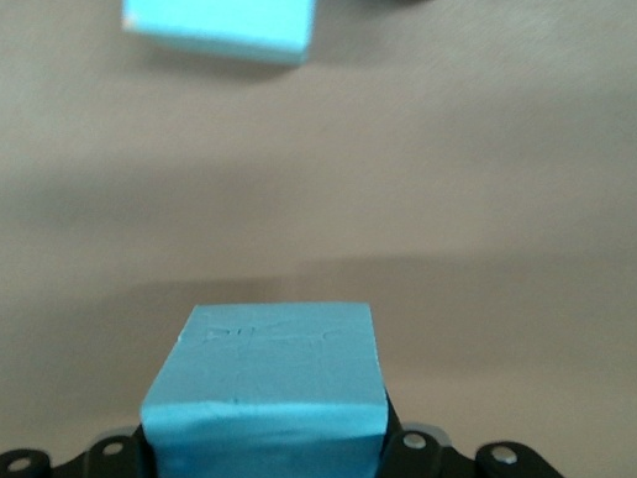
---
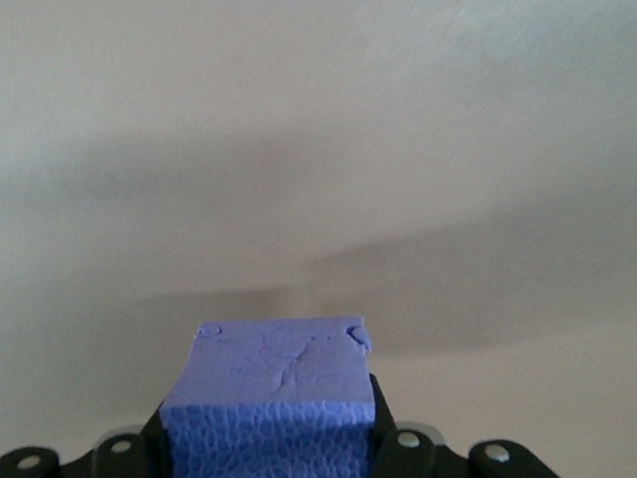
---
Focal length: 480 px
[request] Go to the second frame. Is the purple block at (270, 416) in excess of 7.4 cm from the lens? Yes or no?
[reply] yes
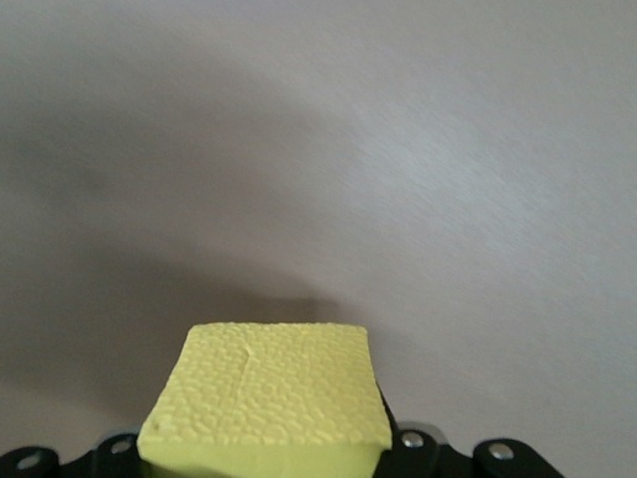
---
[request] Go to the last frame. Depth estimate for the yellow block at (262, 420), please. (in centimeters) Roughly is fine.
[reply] The depth is 12 cm.
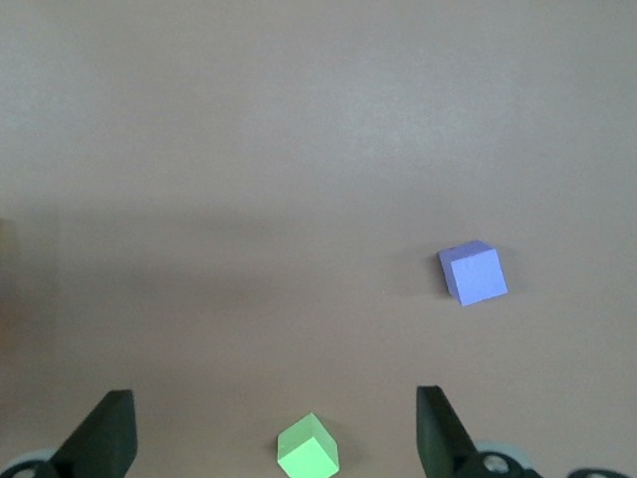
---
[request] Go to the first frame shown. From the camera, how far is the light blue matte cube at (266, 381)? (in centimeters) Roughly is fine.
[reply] 12 cm from the camera.
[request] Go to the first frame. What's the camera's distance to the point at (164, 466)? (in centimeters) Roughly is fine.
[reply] It's about 11 cm away.
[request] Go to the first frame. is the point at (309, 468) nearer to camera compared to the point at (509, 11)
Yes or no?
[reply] yes
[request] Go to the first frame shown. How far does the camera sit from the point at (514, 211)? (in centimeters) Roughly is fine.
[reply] It's 23 cm away.
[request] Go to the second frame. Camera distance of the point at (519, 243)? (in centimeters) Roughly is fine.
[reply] That's 24 cm.
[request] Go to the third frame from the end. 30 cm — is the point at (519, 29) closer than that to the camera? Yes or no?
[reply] yes
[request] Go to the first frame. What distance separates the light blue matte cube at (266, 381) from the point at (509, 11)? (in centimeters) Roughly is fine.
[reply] Roughly 19 cm.
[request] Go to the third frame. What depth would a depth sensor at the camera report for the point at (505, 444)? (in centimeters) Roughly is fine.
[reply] Roughly 11 cm from the viewpoint.
